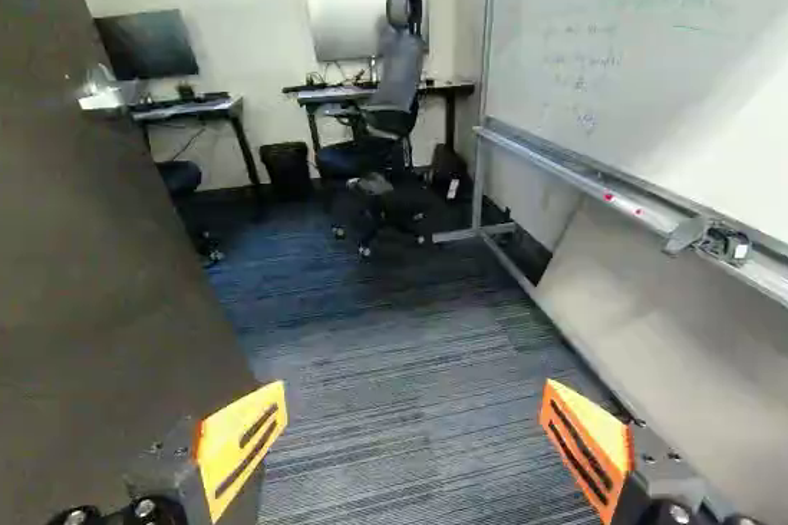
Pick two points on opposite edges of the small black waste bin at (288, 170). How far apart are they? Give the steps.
Real size ≈ 30.3 cm
Opposite edges: (269, 173), (308, 169)
Size in the image = √((308 - 269)² + (173 - 169)²) = 39 px
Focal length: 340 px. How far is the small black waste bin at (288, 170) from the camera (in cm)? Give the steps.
Depth = focal length · real size / size in the image = 340 · 30.3 / 39 = 264.2 cm
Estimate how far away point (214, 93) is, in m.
2.50
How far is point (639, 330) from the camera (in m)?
1.14
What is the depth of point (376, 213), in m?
2.24
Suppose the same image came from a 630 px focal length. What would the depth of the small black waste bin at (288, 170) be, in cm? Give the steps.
Depth = focal length · real size / size in the image = 630 · 30.3 / 39 = 489.5 cm
